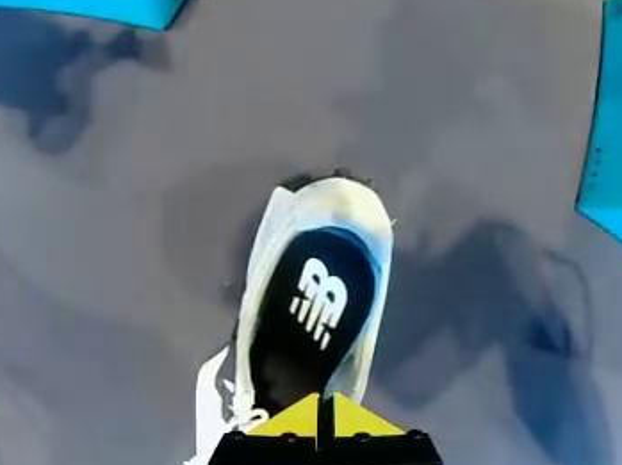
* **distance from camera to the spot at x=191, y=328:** 0.281 metres.
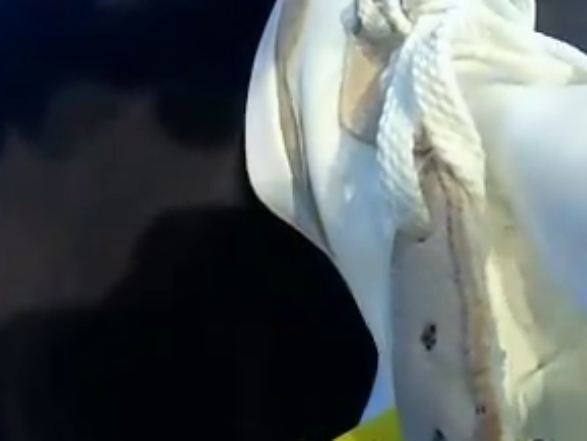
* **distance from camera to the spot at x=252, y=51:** 0.215 metres.
